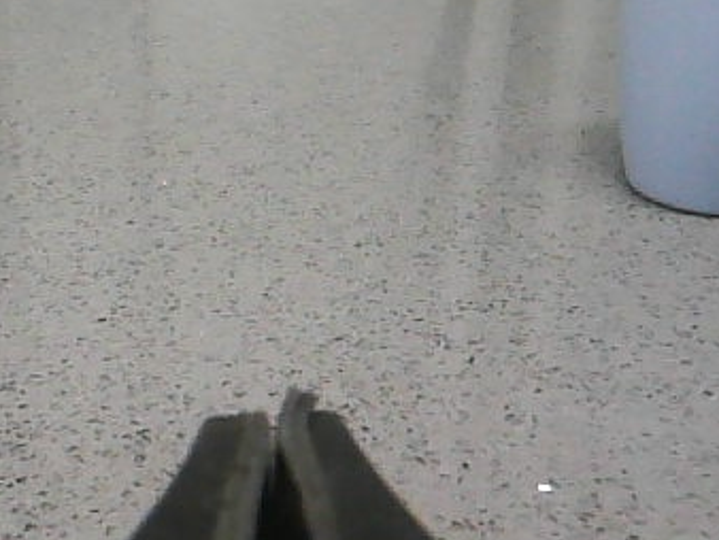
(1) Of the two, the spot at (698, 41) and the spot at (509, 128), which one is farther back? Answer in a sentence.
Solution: I'd go with the spot at (509, 128).
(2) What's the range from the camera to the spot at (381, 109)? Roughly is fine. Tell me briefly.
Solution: About 46 centimeters from the camera.
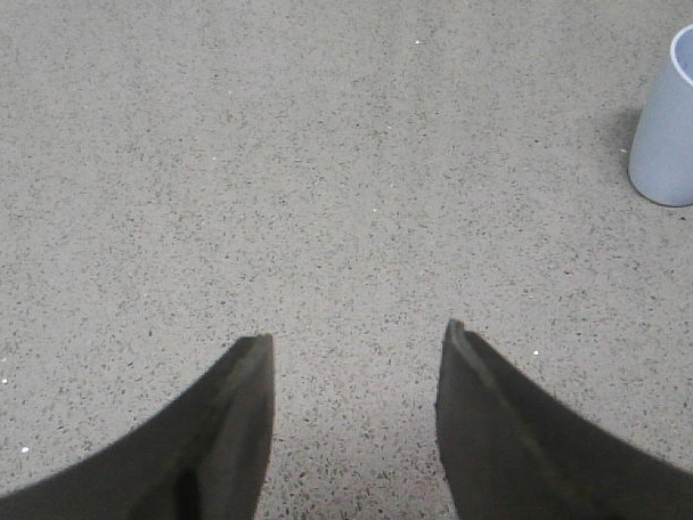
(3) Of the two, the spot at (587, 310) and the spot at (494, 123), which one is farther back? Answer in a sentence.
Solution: I'd go with the spot at (494, 123).
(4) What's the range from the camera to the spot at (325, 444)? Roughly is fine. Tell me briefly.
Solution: About 32 centimeters from the camera.
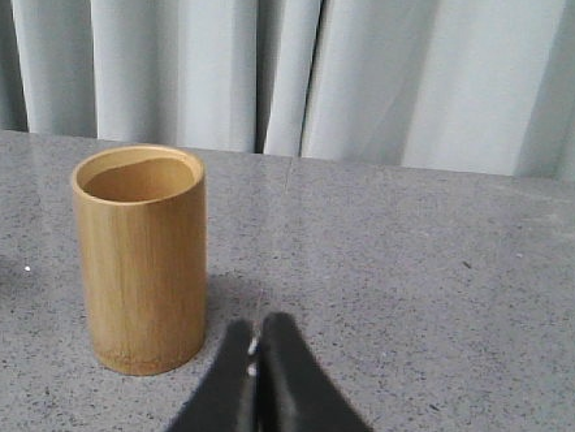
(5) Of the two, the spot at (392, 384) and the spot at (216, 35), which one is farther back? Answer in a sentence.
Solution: I'd go with the spot at (216, 35).
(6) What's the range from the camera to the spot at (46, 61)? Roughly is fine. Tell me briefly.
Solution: About 72 centimeters from the camera.
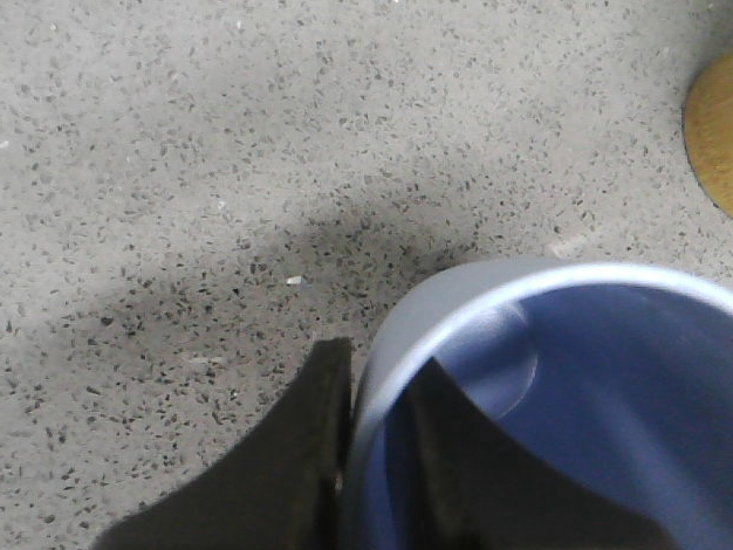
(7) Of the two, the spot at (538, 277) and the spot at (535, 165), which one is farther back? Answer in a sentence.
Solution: I'd go with the spot at (535, 165).
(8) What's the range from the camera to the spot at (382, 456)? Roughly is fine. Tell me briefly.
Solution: About 12 centimeters from the camera.
